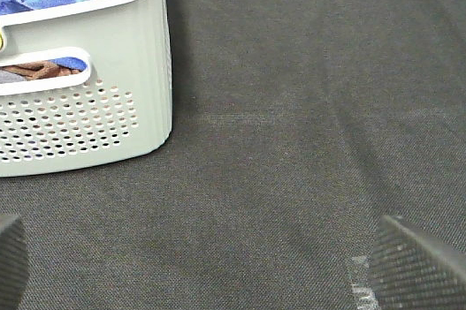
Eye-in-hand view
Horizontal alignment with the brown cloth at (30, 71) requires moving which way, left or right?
Should be left.
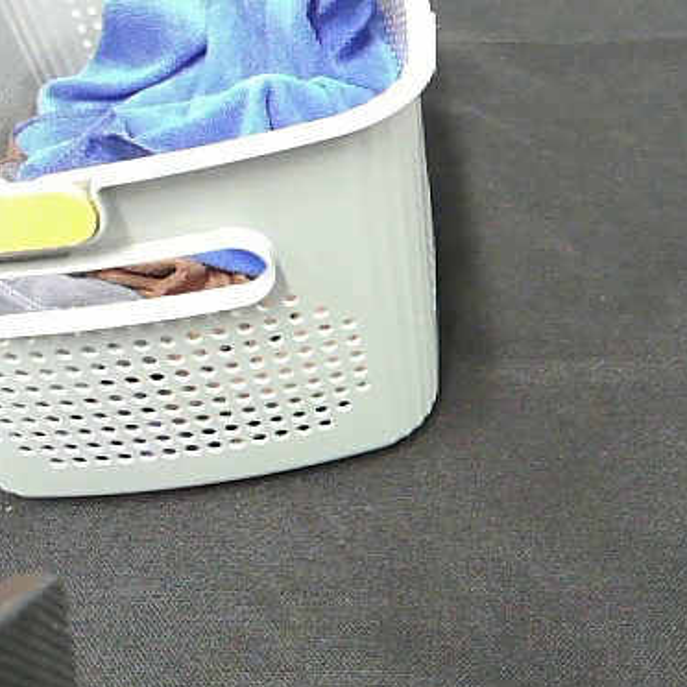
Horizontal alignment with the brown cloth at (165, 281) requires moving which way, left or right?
Should be left.
